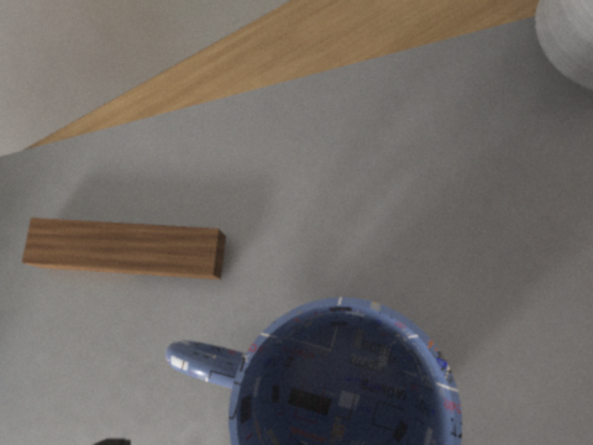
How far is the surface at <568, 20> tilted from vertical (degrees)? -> 1
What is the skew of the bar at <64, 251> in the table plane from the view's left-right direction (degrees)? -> 4
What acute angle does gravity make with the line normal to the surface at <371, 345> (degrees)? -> 0
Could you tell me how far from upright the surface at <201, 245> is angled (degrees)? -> 90
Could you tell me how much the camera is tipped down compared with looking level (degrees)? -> 75
